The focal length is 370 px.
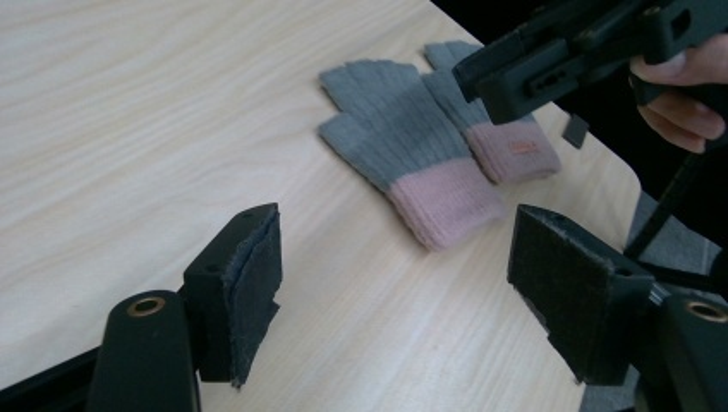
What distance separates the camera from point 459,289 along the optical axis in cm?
23.5

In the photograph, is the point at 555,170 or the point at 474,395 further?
the point at 555,170

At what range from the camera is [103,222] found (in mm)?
185

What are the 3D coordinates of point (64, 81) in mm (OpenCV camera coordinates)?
(-172, -72, 212)

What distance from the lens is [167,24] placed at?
10.13 inches

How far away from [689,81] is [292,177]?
204 mm

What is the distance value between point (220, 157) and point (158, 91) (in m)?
0.06

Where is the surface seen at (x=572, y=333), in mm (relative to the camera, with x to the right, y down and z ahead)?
(44, 27, 79)

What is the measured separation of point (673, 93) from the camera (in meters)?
0.19

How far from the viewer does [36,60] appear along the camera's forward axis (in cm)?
21.3

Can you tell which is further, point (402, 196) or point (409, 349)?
point (402, 196)

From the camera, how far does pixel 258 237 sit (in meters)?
0.09

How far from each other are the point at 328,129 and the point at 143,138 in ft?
0.36

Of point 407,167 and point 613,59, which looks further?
point 407,167

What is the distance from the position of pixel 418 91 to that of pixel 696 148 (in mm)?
179

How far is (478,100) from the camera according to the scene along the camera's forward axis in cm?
31.4

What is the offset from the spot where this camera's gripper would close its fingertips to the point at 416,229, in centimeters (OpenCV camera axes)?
(2.2, 0.7, 11.5)

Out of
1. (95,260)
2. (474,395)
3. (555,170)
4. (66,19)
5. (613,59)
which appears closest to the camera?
(613,59)

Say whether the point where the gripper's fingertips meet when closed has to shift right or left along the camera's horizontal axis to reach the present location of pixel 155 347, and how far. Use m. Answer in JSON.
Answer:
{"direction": "left", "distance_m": 0.041}

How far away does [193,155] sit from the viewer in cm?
21.8

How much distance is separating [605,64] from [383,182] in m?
0.13

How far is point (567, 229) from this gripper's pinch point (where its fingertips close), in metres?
0.05

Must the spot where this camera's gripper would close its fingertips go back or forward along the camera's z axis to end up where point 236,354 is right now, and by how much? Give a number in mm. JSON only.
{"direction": "back", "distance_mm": 41}

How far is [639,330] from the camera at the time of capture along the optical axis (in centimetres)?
7.0

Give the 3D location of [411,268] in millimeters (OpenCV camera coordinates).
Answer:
(29, 39, 231)

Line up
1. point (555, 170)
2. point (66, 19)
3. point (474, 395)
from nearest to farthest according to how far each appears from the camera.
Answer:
point (474, 395) → point (66, 19) → point (555, 170)

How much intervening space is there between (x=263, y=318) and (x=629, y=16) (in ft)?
0.58
